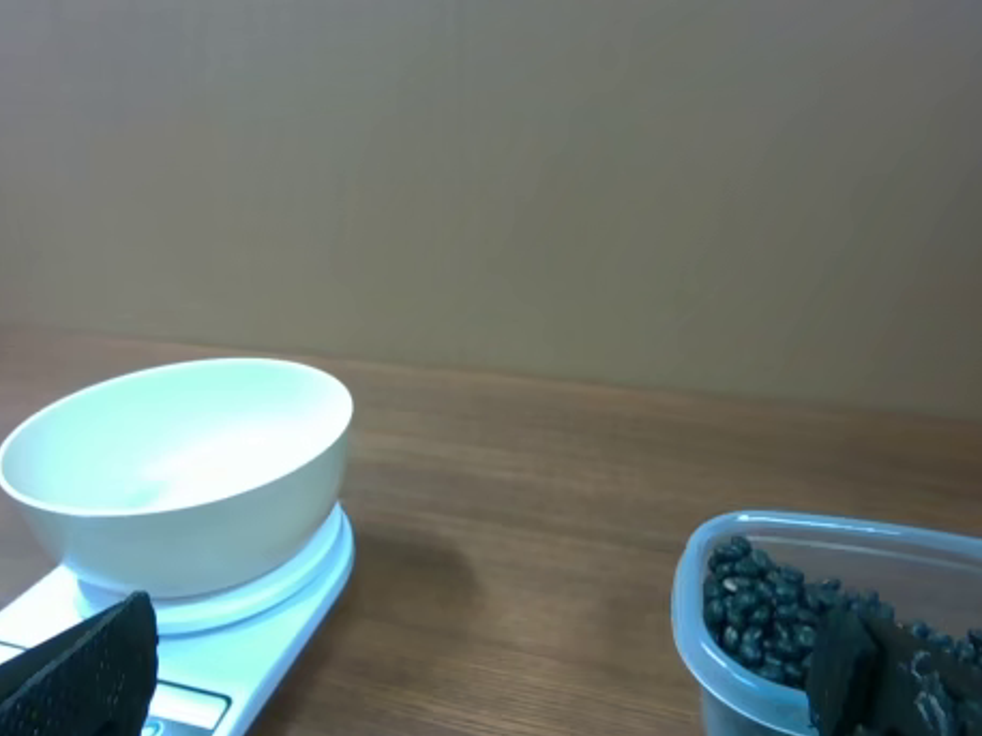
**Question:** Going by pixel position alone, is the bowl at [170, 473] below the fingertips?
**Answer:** No.

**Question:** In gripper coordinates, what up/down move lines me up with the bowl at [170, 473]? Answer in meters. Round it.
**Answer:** In the end effector's frame, the vertical correction needed to align with the bowl at [170, 473] is 0.14 m down.

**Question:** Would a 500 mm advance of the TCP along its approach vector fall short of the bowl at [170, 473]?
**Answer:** No

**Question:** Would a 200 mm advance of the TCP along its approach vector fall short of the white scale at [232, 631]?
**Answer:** No

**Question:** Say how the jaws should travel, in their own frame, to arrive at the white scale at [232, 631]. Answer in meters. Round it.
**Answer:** Measured from the fingertips in the tool frame, the white scale at [232, 631] lies 0.12 m to the left, 0.17 m down and 0.17 m forward.

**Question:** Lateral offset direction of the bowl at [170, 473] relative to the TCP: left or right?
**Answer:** In this image, the bowl at [170, 473] sits on the gripper's left.

